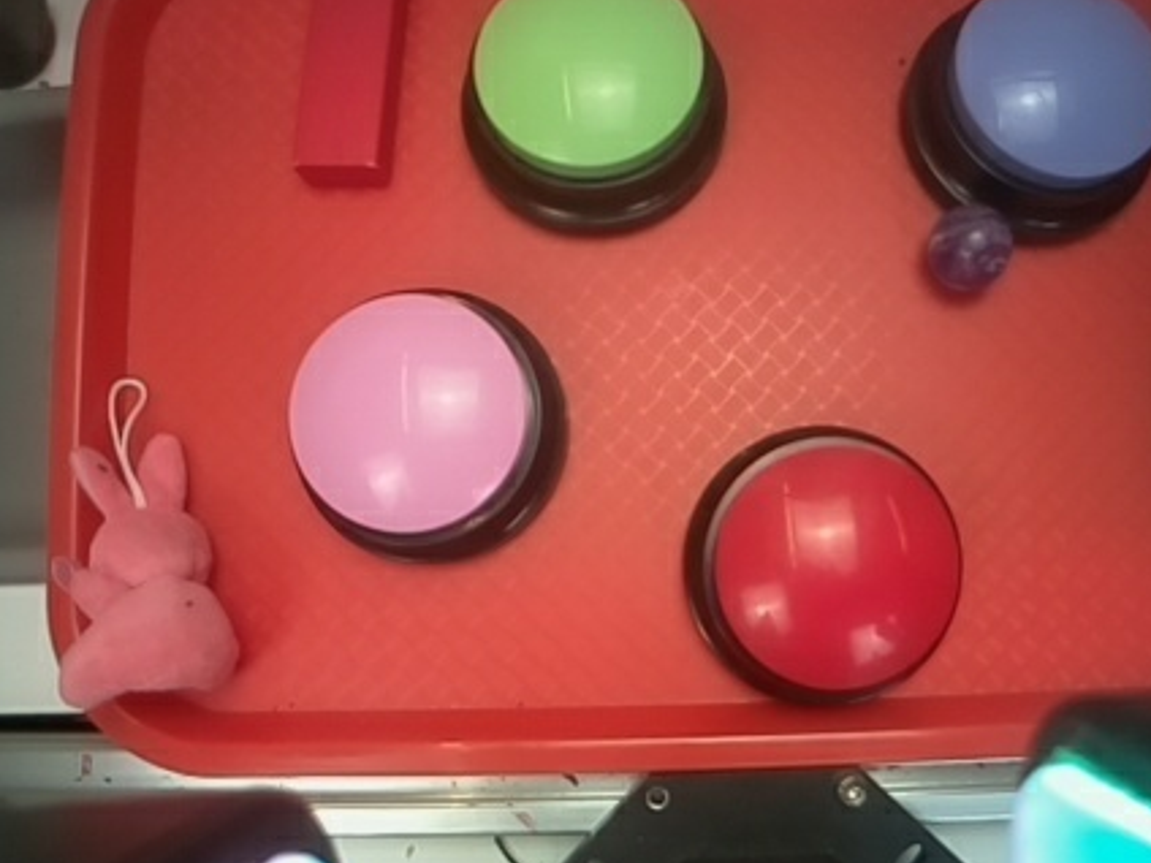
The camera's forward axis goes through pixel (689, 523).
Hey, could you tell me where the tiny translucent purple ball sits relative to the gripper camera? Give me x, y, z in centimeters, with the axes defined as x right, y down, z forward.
(8.8, -8.6, 28.3)

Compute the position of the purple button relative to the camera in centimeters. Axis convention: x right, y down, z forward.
(11.3, -13.6, 27.2)

